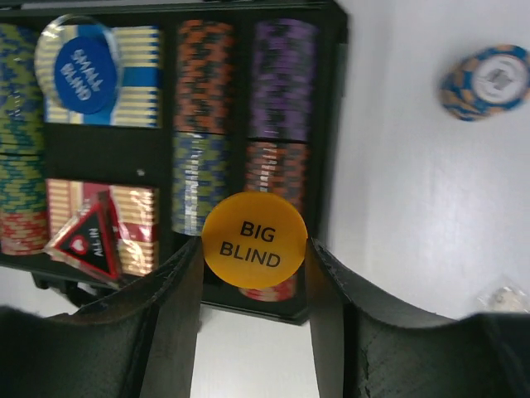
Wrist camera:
Q: Which is further off, the round blue button @ x=85, y=74 or the yellow round button @ x=254, y=232?
A. the yellow round button
B. the round blue button
A: B. the round blue button
Q: Find the true width of the yellow round button @ x=254, y=232.
A. 2 centimetres
B. 5 centimetres
C. 8 centimetres
D. 3 centimetres
A: B. 5 centimetres
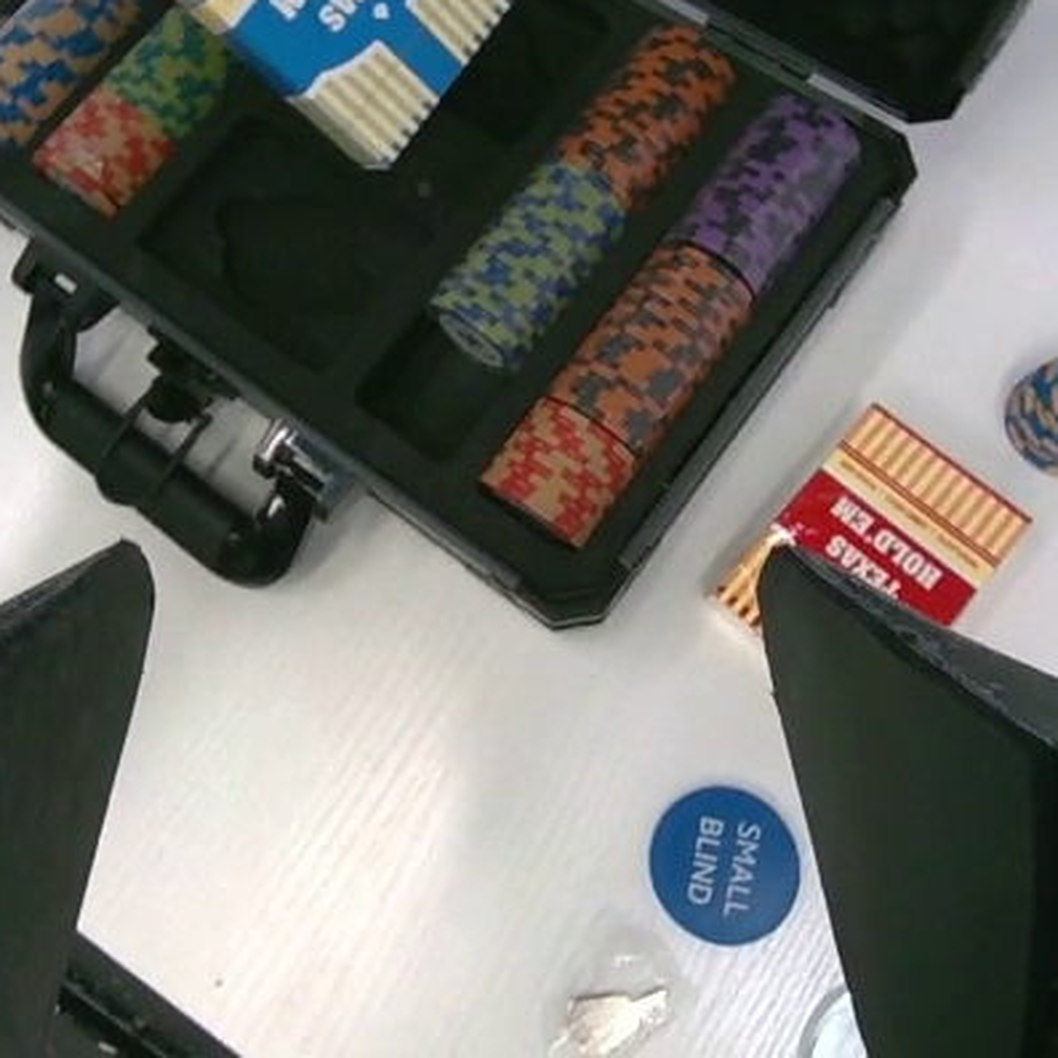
Q: Find the true width of the blue button.
A. 7 centimetres
B. 13 centimetres
C. 9 centimetres
D. 5 centimetres
A: D. 5 centimetres
